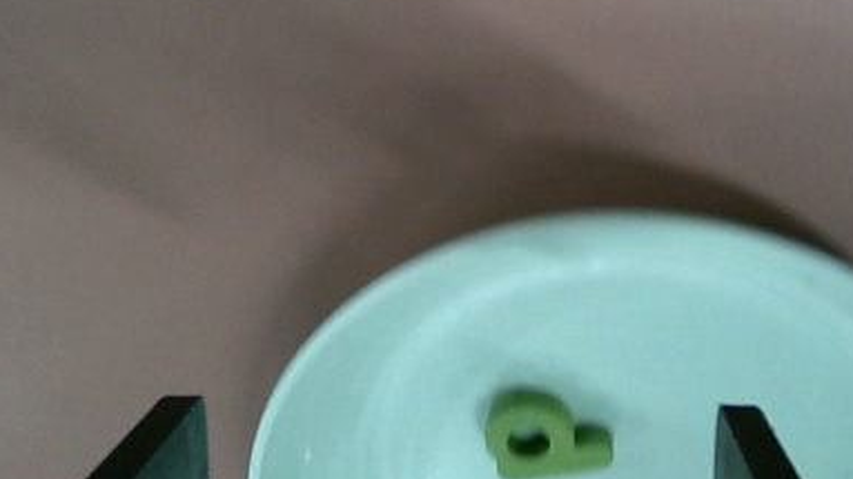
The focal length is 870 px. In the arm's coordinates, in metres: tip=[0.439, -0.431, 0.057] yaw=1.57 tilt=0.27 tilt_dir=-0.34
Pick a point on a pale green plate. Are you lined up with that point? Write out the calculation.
Pale green plate: at (651, 319)
Spot straight below the gripper: (495, 292)
Offset right in the image: about 0.039 m
Offset up in the image: about -0.007 m
Image right, in the arm's axes = (cos(yaw), sin(yaw)) = (cos(1.57), sin(1.57)) = (0.001, 1.000)
Image up, in the arm's axes = (-sin(yaw), cos(yaw)) = (-1.000, 0.001)
Move = offset right * image right + offset up * image up = 0.039 * (0.001, 1.000) + (-0.007) * (-1.000, 0.001) = (0.007, 0.039) m
Target = tip + move = (0.439, -0.431) + (0.007, 0.039) = (0.446, -0.392) m
Distance to move = sqrt(0.007^2 + 0.039^2) = 0.040 m
Lined up (within 0.02 m)? 0.040 >= 0.02, so no
